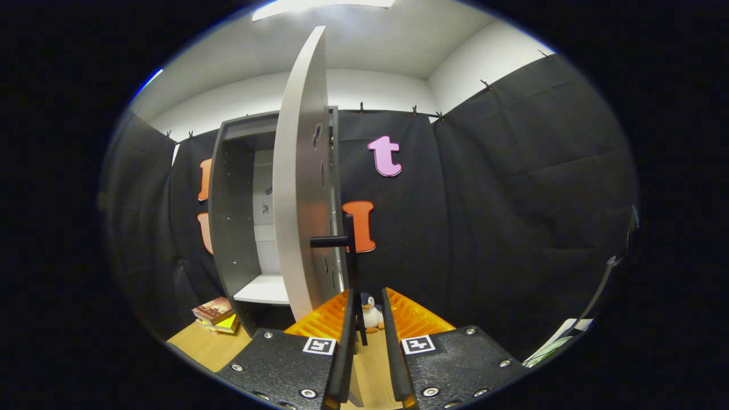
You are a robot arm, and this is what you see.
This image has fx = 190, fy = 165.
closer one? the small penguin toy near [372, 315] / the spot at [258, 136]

the spot at [258, 136]

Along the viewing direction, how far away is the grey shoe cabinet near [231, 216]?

50.3 cm

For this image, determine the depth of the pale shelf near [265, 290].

49.2 cm

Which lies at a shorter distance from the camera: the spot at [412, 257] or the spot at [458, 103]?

the spot at [412, 257]

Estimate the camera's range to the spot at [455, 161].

100.3 cm

